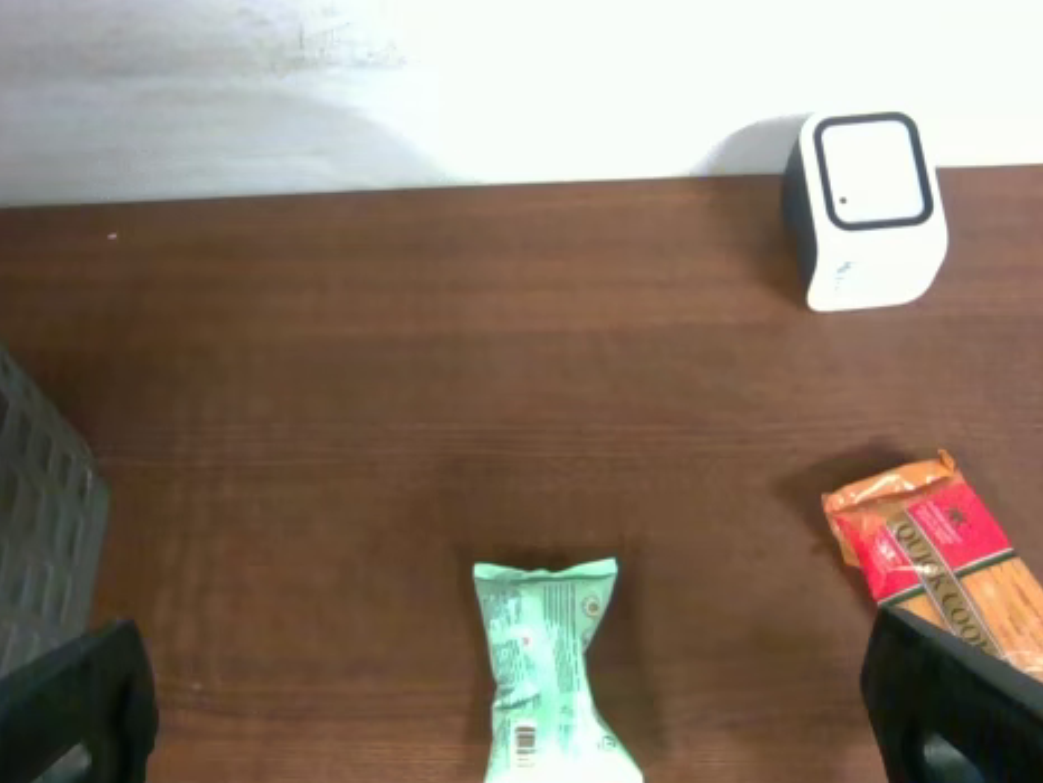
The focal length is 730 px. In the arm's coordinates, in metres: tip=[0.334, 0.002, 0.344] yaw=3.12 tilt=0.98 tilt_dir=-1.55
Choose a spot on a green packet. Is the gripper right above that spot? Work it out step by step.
Green packet: at (558, 752)
Spot straight below the gripper: (546, 779)
Gap right in the image: about 0.007 m
Gap up in the image: about 0.011 m
Image right, in the arm's axes = (cos(yaw), sin(yaw)) = (cos(3.12), sin(3.12)) = (-1.000, 0.022)
Image up, in the arm's axes = (-sin(yaw), cos(yaw)) = (-0.022, -1.000)
Move = gap right * image right + gap up * image up = 0.007 * (-1.000, 0.022) + 0.011 * (-0.022, -1.000) = (-0.007, -0.011) m
Target = tip + move = (0.334, 0.002) + (-0.007, -0.011) = (0.327, -0.009) m
Distance to move = sqrt((-0.007)^2 + (-0.011)^2) = 0.013 m
Lined up (within 0.02 m)? 0.013 < 0.02, so yes
